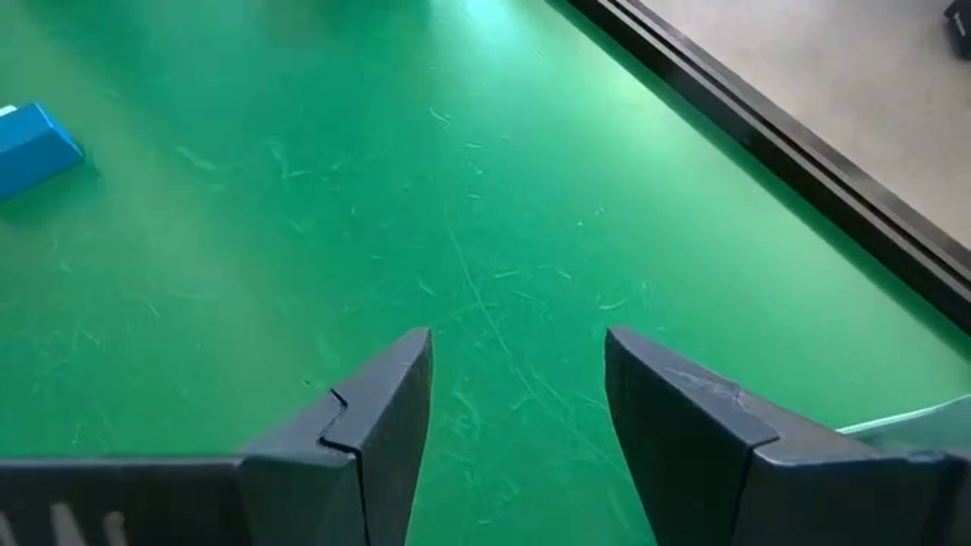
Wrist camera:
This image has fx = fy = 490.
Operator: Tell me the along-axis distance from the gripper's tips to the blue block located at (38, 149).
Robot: Around 20.5 centimeters to go.
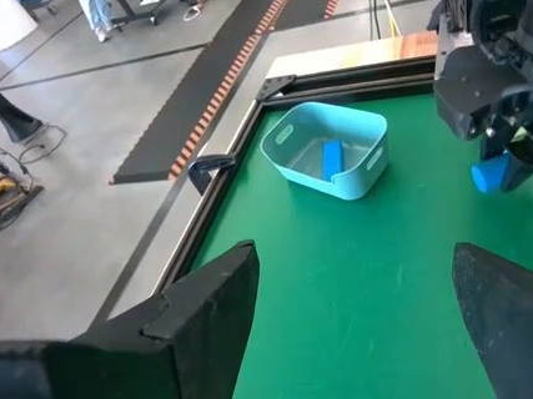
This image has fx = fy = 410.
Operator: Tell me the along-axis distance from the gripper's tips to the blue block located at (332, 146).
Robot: Around 42.9 centimeters to go.
